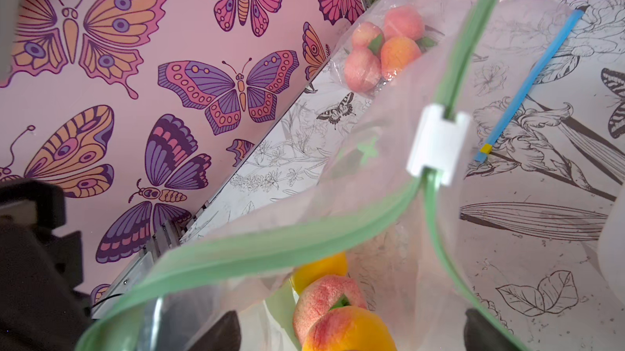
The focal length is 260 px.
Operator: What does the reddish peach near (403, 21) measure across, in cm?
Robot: ~7 cm
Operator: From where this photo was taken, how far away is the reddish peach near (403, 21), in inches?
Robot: ~18 in
